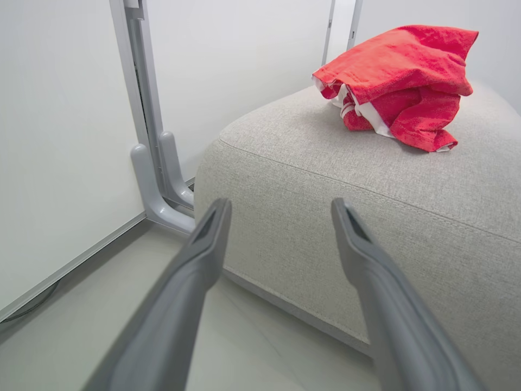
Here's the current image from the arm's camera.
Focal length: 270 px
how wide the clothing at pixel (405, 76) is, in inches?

approx. 8.0 inches

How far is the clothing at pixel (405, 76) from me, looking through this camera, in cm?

approx. 30.9 centimeters

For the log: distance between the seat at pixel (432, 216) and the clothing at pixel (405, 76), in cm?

approx. 16.4 centimeters

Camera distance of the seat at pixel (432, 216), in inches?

approx. 11.0 inches

